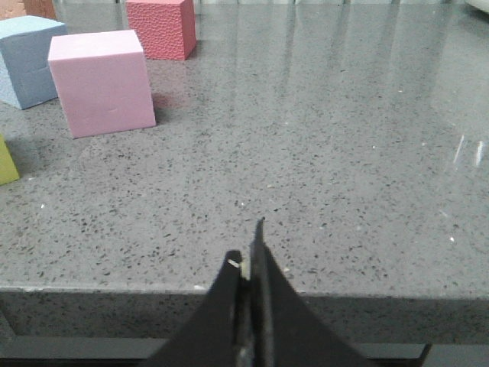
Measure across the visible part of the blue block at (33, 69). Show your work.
Actual size ≈ 8.5 cm
Edges: (33, 16), (33, 105)
Apparent size = 105 - 16 = 89 px
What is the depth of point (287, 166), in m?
0.25
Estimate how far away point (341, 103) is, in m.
0.34
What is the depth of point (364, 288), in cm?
17.2
